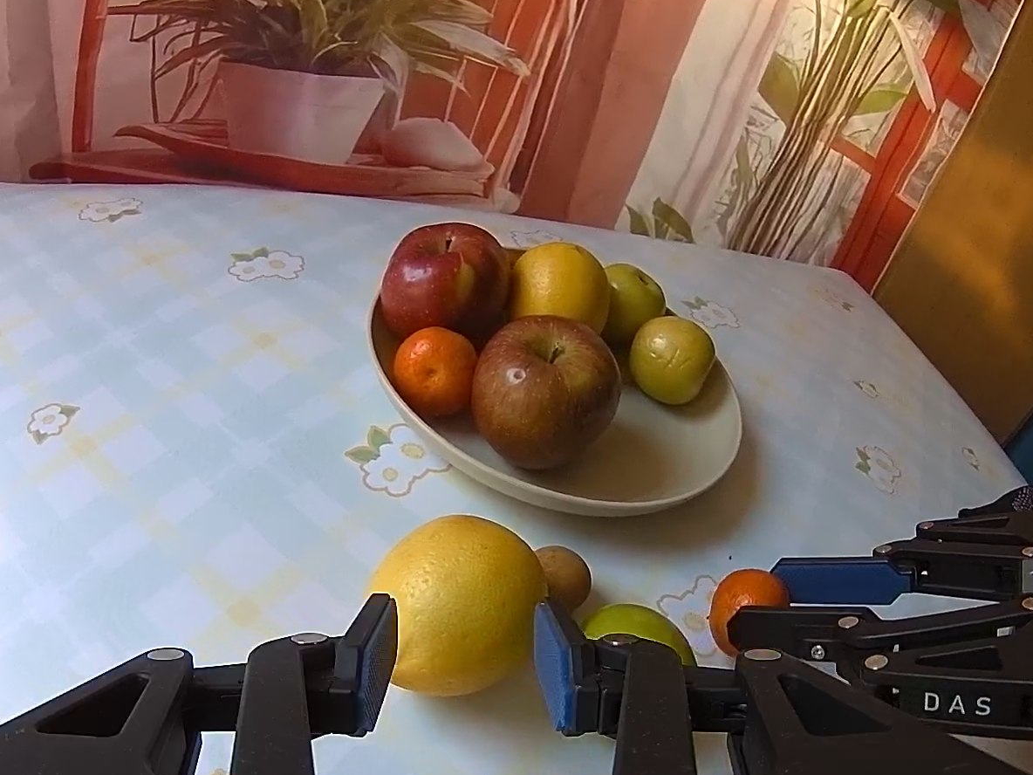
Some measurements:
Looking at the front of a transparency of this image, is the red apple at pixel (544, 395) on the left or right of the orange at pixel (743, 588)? left
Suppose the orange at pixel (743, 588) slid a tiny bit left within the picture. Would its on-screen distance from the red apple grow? no
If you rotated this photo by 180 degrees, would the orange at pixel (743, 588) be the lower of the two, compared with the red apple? no
